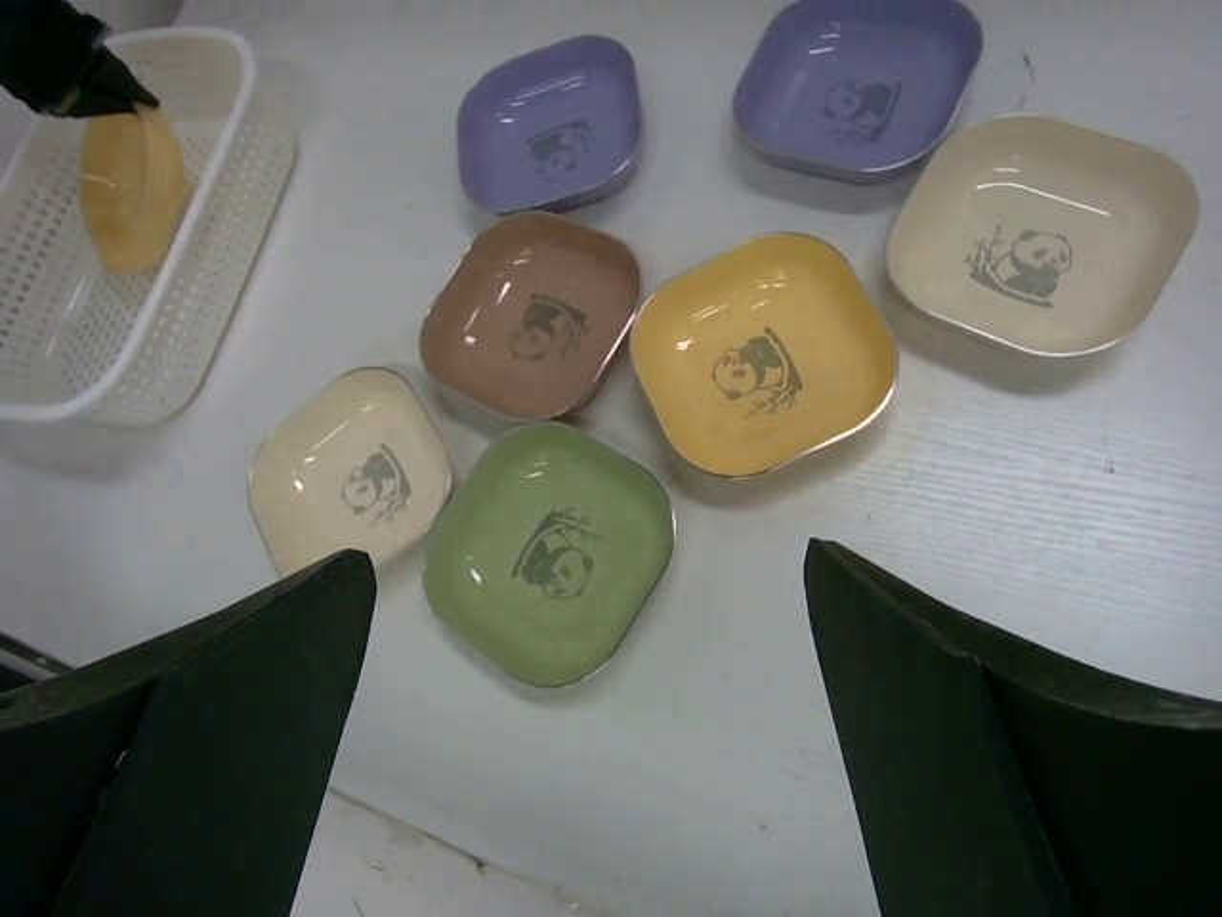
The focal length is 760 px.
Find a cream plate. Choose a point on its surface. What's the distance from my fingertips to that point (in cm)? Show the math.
Where the fingertips would meet: pixel (588, 561), depth ≈ 14.9 cm
Cream plate: pixel (1041, 234), depth ≈ 44.7 cm
Forward = object depth - fingertip depth = 44.7 - 14.9 = 29.8 cm
Right of the fingertips ≈ 26.1 cm
Down from the fingertips ≈ -15.7 cm
Distance = √(forward² + right² + down²) = √(29.8² + 26.1² + (-15.7)²) = 42.6 cm
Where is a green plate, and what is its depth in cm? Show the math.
Location: (554, 543)
Opposite edges: (485, 652), (610, 449)
Size in the image = √((610 - 485)² + (652 - 449)²) = 238 px
True size ≈ 14.3 cm
Distance = focal length · true size / size in the image = 760 · 14.3 / 238 = 45.7 cm
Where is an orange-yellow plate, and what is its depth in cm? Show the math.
Location: (766, 358)
Opposite edges: (655, 409), (869, 302)
Size in the image = √((869 - 655)² + (409 - 302)²) = 239 px
True size ≈ 14.0 cm
Distance = focal length · true size / size in the image = 760 · 14.0 / 239 = 44.5 cm
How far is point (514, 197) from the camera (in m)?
0.58
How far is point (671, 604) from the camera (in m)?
0.45
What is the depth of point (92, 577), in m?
0.59
